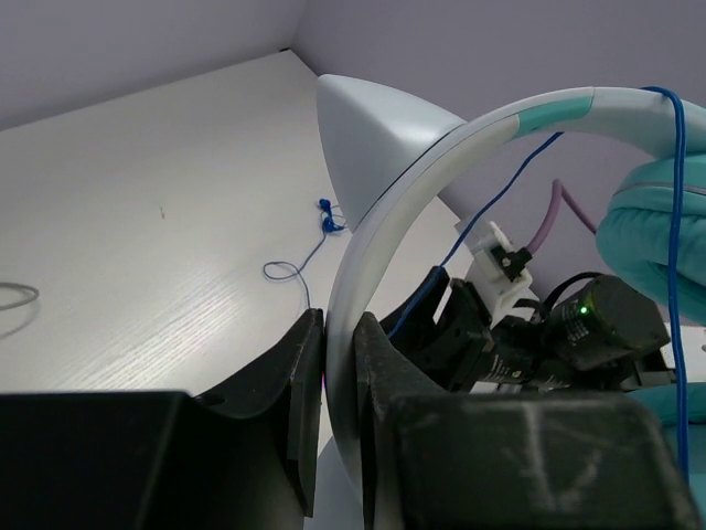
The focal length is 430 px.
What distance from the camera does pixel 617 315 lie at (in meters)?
0.299

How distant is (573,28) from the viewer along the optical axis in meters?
0.605

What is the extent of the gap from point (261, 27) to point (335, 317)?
782mm

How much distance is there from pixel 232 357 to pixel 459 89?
57.3cm

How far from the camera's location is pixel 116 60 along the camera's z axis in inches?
22.44

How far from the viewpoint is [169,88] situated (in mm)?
665

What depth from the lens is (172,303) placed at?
50.8cm

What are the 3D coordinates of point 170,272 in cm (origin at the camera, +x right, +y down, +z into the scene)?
(-22.7, 0.1, 52.4)

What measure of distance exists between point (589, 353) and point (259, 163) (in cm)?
53.5

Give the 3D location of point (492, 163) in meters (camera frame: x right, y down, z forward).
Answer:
(0.245, -0.192, 0.773)

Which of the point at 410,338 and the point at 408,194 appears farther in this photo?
the point at 410,338

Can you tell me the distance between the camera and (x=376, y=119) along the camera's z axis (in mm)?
128

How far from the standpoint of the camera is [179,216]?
56.6 centimetres

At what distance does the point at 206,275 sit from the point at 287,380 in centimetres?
49.0

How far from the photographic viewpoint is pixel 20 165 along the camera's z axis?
50.2 cm

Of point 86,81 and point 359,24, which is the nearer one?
point 86,81

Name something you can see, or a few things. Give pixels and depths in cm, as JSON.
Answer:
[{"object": "white headband", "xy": [386, 221], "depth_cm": 12.2}]

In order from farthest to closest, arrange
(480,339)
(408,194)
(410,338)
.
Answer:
(410,338), (480,339), (408,194)
